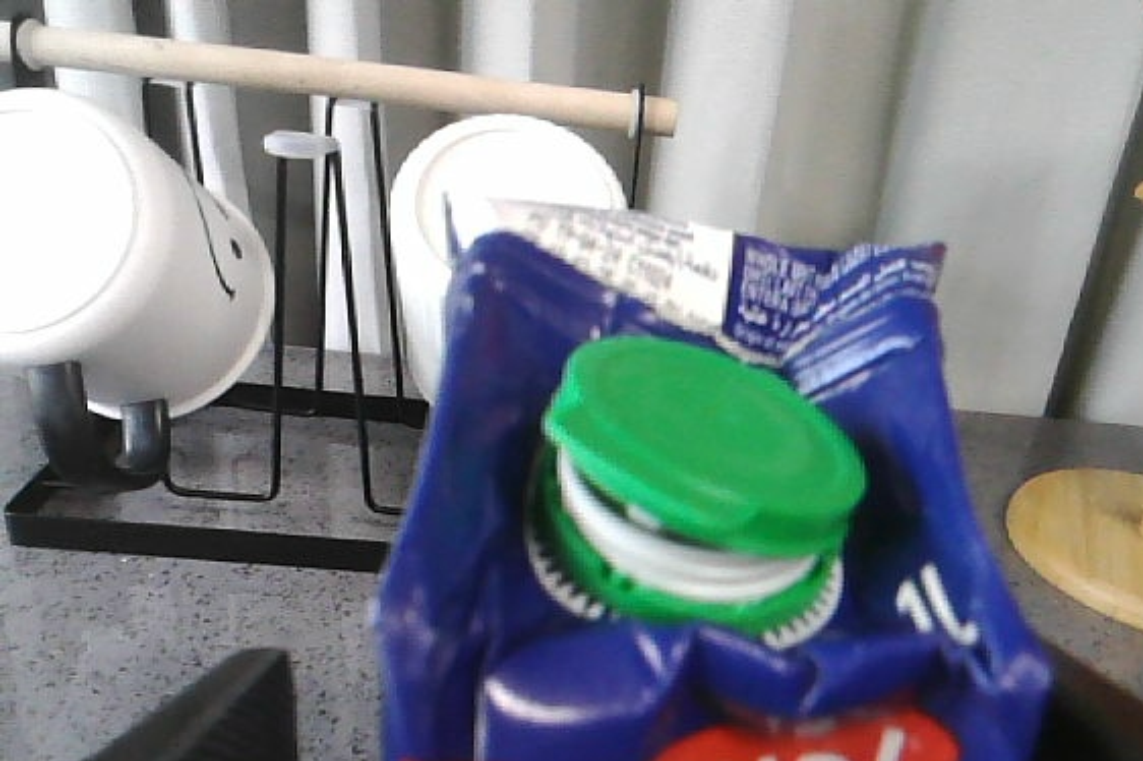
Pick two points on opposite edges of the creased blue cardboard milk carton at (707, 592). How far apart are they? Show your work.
Actual span: about 4.8 cm
Opposite edges: (381, 592), (1007, 592)
Span in pixels = 1007 - 381 = 626 px
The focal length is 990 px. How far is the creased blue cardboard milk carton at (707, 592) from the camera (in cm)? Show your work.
Distance = focal length * actual span / span in pixels = 990 * 4.8 / 626 = 7.6 cm
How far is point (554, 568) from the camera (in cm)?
8.0
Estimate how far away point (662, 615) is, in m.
0.076
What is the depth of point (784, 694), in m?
0.073
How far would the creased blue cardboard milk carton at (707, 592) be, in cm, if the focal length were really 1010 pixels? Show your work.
Distance = focal length * actual span / span in pixels = 1010 * 4.8 / 626 = 7.7 cm
